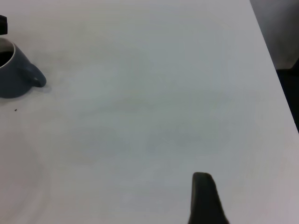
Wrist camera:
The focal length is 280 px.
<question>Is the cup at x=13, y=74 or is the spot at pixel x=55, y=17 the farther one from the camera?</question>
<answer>The spot at pixel x=55, y=17.</answer>
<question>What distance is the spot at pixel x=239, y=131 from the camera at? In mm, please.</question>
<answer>Approx. 518 mm.</answer>
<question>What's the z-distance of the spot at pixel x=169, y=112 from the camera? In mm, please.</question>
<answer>Approx. 540 mm.</answer>
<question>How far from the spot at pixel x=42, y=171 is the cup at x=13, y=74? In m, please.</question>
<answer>Approx. 0.180 m.</answer>
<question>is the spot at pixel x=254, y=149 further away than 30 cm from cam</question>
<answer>Yep.</answer>
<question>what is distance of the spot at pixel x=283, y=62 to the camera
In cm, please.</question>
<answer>Approx. 119.1 cm.</answer>
